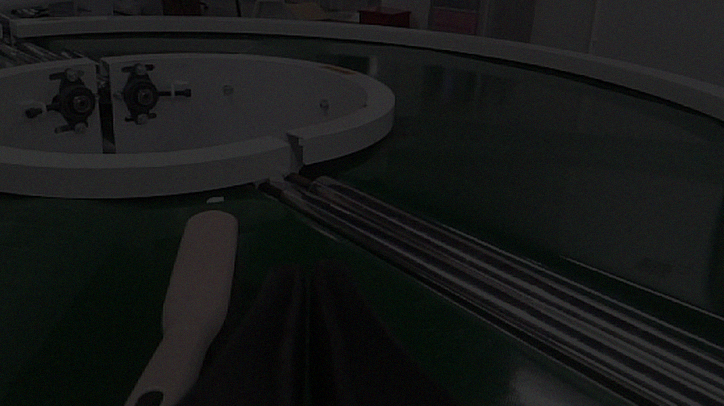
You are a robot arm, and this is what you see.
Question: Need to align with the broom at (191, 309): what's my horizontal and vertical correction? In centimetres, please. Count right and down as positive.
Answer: [-5.9, 14.0]

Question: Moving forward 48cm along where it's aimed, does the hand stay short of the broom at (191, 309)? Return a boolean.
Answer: False

